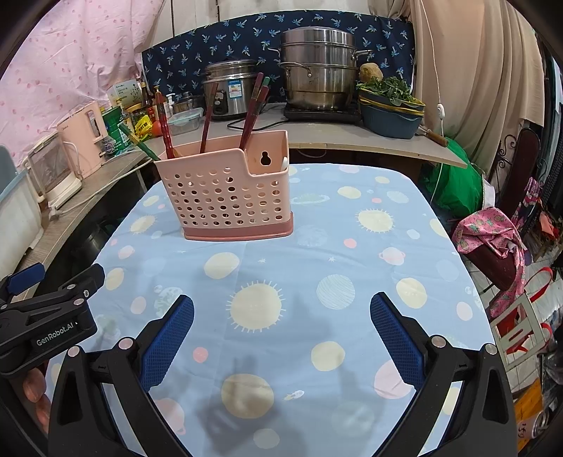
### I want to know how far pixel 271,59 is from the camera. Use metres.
Somewhere near 0.802 metres.

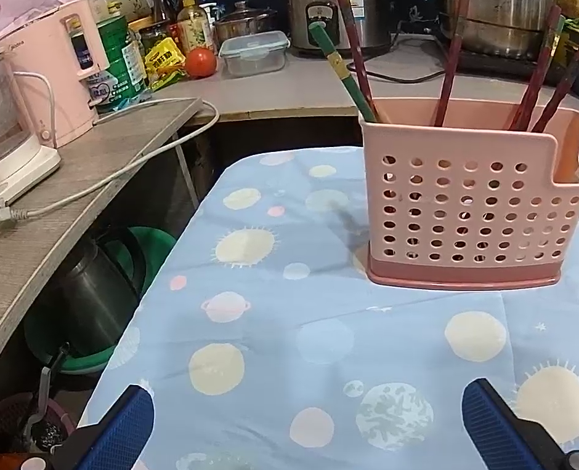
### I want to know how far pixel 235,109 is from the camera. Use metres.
Somewhere near 0.614 metres.

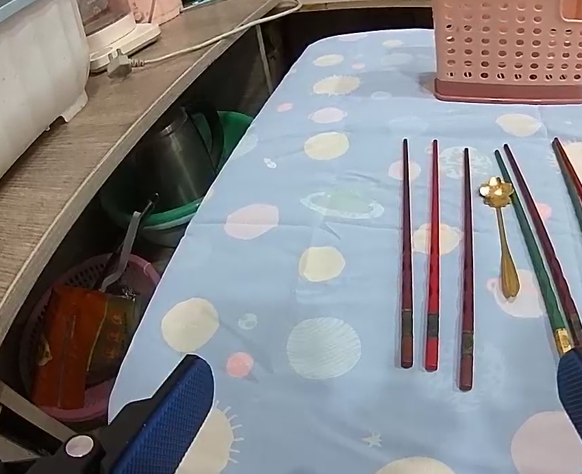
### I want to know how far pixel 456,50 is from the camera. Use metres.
Somewhere near 0.399 metres.

